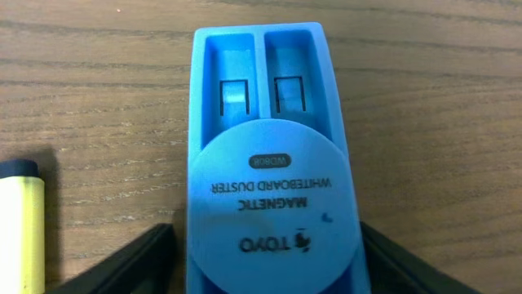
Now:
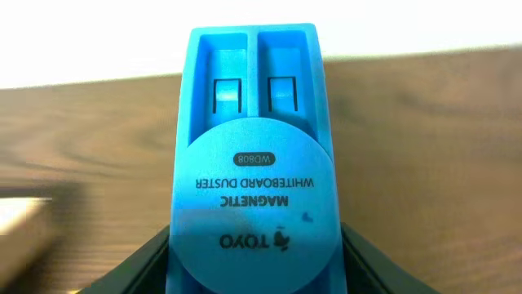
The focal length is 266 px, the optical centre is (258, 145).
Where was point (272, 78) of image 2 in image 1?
moved
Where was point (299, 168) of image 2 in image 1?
moved
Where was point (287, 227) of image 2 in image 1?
moved
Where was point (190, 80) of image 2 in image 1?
moved
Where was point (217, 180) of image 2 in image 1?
moved
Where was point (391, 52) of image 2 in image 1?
out of view
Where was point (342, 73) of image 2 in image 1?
out of view
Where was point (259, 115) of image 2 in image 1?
moved
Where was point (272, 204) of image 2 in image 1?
moved
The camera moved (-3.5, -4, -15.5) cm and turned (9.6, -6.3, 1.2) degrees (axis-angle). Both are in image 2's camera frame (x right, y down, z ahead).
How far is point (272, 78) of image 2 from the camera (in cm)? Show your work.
Match in image 1: it moved, so can't triangulate
Depth: about 10.2 cm
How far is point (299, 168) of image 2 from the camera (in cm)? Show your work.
Match in image 1: it moved, so can't triangulate
Depth: about 8.0 cm
